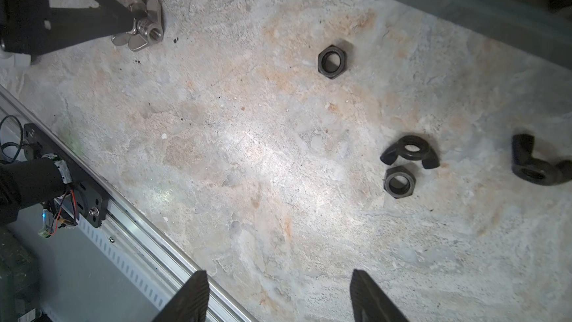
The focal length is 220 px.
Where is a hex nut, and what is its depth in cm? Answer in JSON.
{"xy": [402, 191], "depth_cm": 17.3}
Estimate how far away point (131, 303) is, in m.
0.386
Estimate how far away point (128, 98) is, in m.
0.279
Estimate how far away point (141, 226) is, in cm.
33.0
